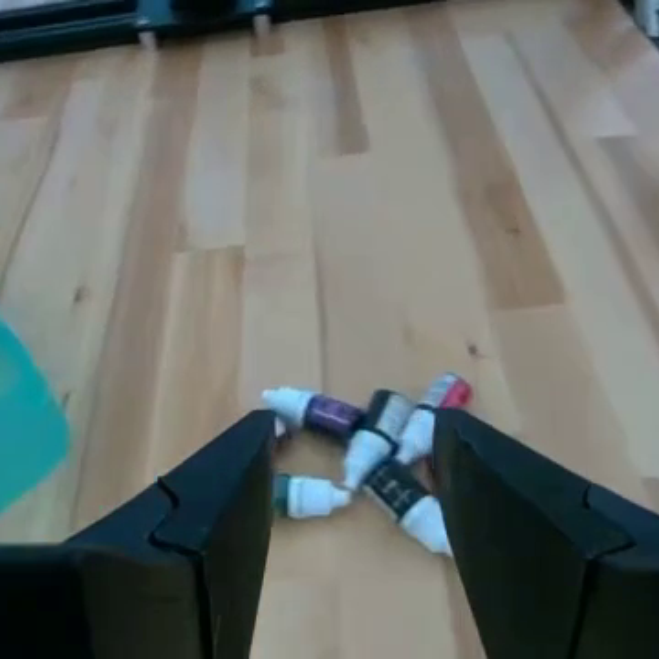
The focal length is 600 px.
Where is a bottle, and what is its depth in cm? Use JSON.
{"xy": [449, 394], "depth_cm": 27.0}
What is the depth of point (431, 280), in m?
0.34
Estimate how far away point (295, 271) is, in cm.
35.2
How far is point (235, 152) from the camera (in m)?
0.43
